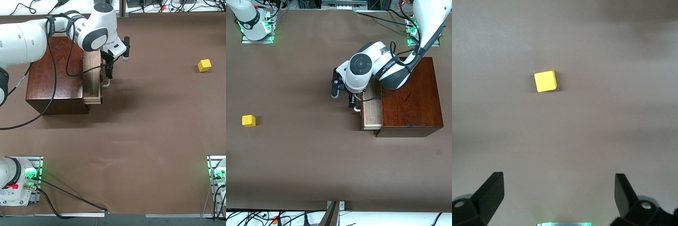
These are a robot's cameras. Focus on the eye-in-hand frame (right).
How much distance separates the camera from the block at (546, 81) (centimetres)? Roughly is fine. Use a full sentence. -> The depth of the block at (546, 81) is 49 centimetres.
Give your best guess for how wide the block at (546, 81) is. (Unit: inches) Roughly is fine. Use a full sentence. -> The real-world width of the block at (546, 81) is close to 2 inches.
